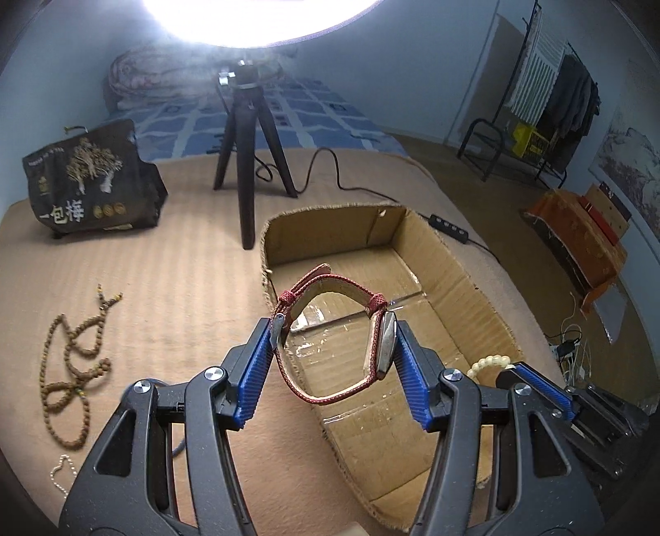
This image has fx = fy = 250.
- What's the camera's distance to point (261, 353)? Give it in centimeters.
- Roughly 9.2 cm
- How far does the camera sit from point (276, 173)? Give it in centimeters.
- Roughly 38.5 cm
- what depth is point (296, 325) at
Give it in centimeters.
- Roughly 21.5 cm
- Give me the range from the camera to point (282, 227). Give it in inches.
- Roughly 8.9 in
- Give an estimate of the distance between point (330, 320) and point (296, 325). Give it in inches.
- Roughly 1.2 in
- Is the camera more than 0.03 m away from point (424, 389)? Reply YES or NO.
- YES
